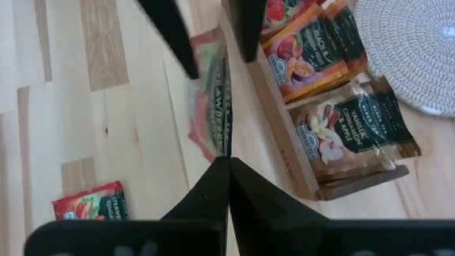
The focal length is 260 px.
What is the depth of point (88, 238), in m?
0.04
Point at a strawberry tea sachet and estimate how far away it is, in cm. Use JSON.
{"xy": [98, 203], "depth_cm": 26.4}
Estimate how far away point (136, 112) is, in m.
0.29
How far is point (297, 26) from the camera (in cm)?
23.5
